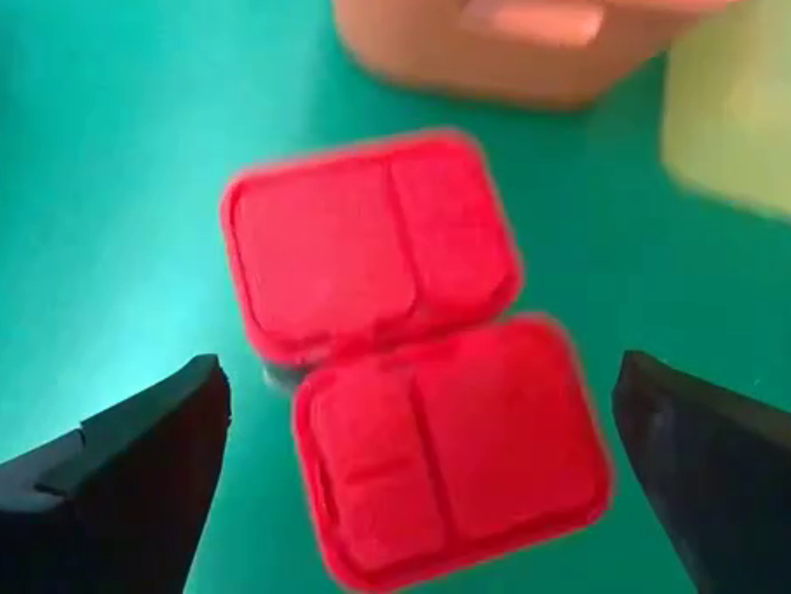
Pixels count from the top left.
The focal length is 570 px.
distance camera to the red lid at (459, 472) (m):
0.122
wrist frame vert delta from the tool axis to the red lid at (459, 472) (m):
down: 0.024
